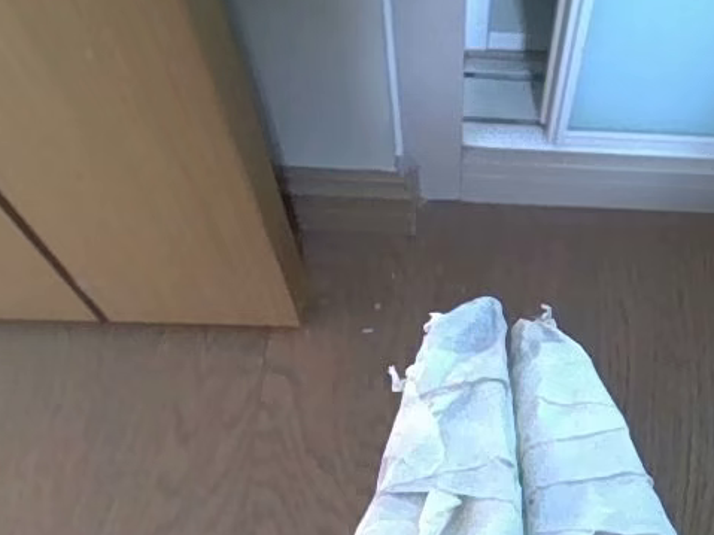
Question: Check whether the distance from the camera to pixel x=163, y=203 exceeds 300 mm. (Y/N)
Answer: Y

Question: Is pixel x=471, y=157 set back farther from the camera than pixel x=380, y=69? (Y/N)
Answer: Y

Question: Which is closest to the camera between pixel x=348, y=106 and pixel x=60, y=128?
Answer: pixel x=60, y=128

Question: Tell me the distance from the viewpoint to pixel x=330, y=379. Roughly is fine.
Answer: roughly 741 mm

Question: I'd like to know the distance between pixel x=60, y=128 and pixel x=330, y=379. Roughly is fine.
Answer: roughly 304 mm

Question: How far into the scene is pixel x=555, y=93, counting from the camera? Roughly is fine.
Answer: roughly 696 mm

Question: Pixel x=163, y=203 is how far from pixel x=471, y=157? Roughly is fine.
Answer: roughly 277 mm

